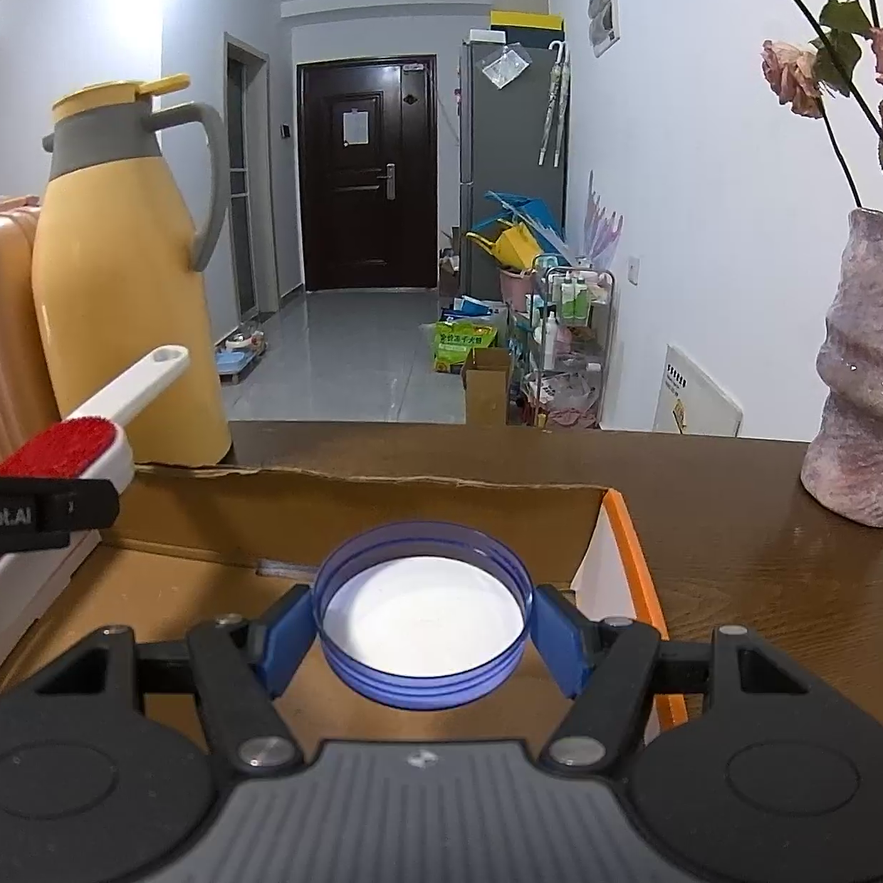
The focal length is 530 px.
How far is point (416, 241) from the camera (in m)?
4.21
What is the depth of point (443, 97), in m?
3.56
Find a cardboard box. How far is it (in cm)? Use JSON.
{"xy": [487, 367], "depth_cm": 203.0}
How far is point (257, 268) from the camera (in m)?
3.65
